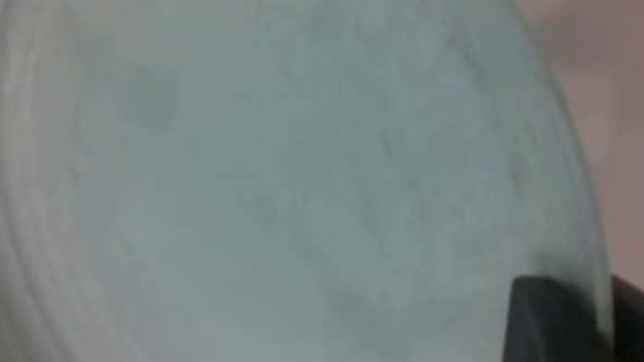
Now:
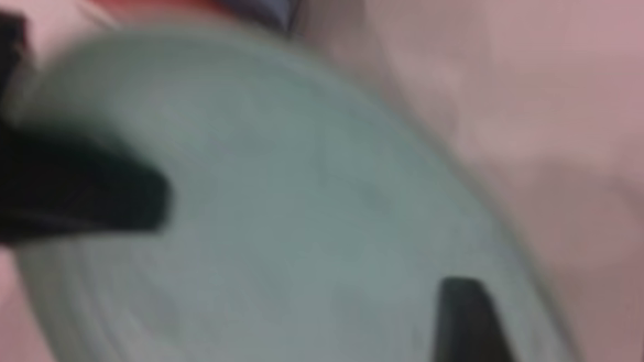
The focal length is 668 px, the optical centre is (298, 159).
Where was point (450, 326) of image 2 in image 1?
on the gripper
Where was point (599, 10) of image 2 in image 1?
out of view
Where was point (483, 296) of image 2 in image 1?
on the gripper
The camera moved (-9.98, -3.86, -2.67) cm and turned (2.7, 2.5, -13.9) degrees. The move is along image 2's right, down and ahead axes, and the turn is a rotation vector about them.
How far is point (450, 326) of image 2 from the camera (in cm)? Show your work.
In image 1: it moves with the camera, so can't triangulate
Estimated depth ≈ 10.7 cm
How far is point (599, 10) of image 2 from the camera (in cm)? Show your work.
In image 1: out of view, so can't triangulate
Estimated depth ≈ 29.7 cm
